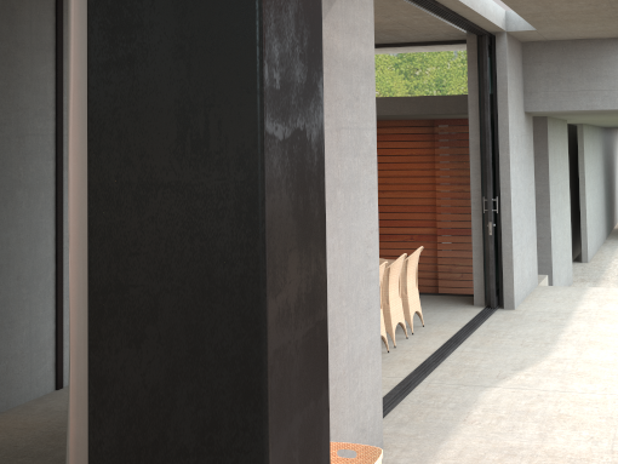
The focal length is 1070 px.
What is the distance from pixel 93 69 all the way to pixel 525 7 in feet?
33.6

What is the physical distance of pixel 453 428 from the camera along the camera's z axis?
7.66 metres

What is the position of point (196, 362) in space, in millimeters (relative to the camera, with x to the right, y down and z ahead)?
(-69, 79, 675)

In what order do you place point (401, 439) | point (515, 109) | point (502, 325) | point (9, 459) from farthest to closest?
point (515, 109) → point (502, 325) → point (401, 439) → point (9, 459)

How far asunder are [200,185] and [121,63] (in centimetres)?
10

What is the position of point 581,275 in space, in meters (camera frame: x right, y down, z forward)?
(5.23, 0.80, 21.18)

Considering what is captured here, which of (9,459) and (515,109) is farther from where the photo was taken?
(515,109)

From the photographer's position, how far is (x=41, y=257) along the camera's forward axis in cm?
719

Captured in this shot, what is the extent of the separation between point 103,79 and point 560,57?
13.8m

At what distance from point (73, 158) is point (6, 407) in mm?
3029

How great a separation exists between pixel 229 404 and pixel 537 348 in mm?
10137

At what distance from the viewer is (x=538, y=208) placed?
1681cm

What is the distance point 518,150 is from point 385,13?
347 cm

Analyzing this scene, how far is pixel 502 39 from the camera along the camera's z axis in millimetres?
12660

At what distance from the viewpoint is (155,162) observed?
2.21 ft

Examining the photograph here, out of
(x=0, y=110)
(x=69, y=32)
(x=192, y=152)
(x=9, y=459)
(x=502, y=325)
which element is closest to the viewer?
(x=192, y=152)

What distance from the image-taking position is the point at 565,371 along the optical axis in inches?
373

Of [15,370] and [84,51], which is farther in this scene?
[15,370]

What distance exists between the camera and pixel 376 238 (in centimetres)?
701

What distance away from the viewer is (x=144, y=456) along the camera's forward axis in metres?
0.69

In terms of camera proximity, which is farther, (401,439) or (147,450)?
(401,439)

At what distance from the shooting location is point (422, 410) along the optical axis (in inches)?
322

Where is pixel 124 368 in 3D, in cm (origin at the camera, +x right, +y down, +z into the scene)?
(-12, 9, 69)
